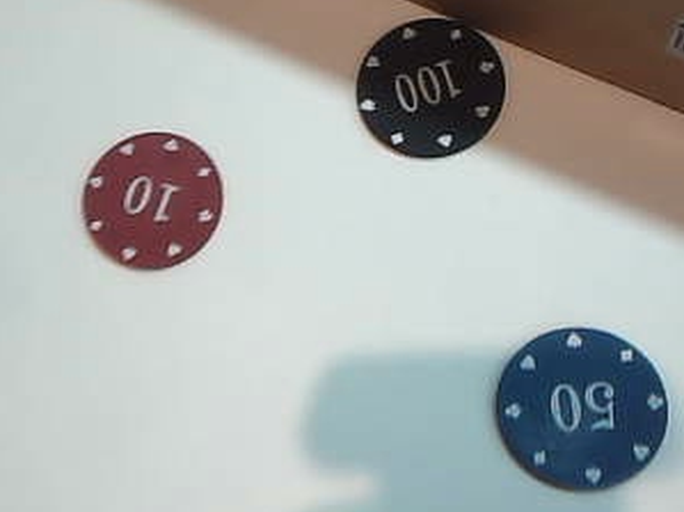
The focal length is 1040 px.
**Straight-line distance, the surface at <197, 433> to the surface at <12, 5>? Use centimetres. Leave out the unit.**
13.5

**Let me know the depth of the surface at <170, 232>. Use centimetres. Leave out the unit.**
27.2

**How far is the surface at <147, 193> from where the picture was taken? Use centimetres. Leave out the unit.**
27.5

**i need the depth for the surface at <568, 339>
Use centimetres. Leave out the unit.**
25.7

